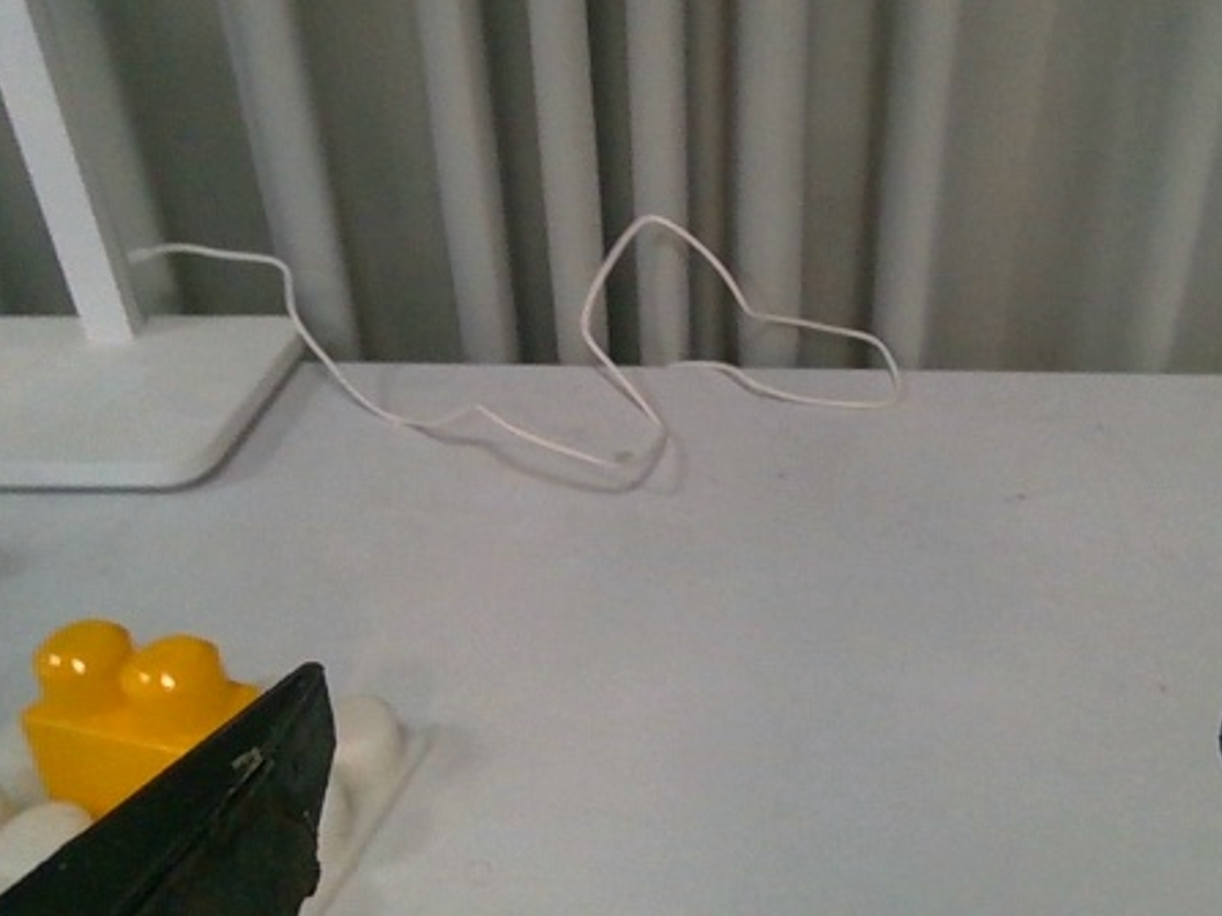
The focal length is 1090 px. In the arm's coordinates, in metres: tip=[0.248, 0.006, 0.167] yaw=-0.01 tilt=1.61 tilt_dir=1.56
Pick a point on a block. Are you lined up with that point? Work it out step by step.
Block: pixel (124, 709)
Going straight down, the gripper lands: below the image
Error right in the image ~ -0.162 m
Error up in the image ~ 0.150 m
Image right, in the arm's axes = (cos(yaw), sin(yaw)) = (cos(-0.01), sin(-0.01)) = (1.000, -0.010)
Image up, in the arm's axes = (-sin(yaw), cos(yaw)) = (0.010, 1.000)
Move = error right * image right + error up * image up = -0.162 * (1.000, -0.010) + 0.150 * (0.010, 1.000) = (-0.161, 0.152) m
New position = tip + move = (0.248, 0.006) + (-0.161, 0.152) = (0.087, 0.158) m
Distance to move = sqrt((-0.161)**2 + 0.152**2) = 0.221 m
Lined up (within 0.02 m)? 0.221 >= 0.02, so no
